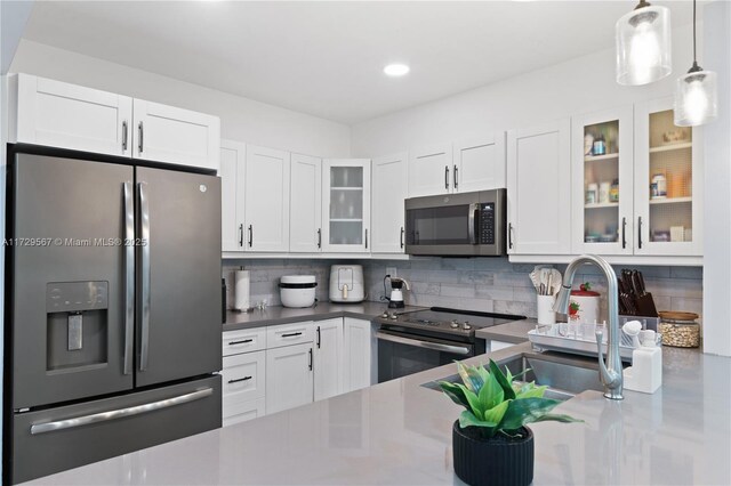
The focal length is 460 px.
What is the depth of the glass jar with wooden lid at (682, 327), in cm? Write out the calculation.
Endpoints: (658, 329), (700, 329)
Physical size ≈ 20.3 cm
Apparent size = 700 − 658 = 42 px
Depth = focal length × physical size ÷ apparent size = 460 × 20.3 ÷ 42 = 222.3 cm
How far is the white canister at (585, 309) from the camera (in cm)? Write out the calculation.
Endpoints: (585, 290), (585, 324)
Physical size ≈ 18.2 cm
Apparent size = 324 − 290 = 34 px
Depth = focal length × physical size ÷ apparent size = 460 × 18.2 ÷ 34 = 246.2 cm
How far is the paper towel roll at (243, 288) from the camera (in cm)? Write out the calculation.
Endpoints: (242, 269), (242, 312)
Physical size ≈ 31.6 cm
Apparent size = 312 − 269 = 43 px
Depth = focal length × physical size ÷ apparent size = 460 × 31.6 ÷ 43 = 338.0 cm
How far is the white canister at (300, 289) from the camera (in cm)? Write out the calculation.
Endpoints: (278, 285), (317, 285)
Physical size ≈ 30.6 cm
Apparent size = 317 − 278 = 39 px
Depth = focal length × physical size ÷ apparent size = 460 × 30.6 ÷ 39 = 360.9 cm
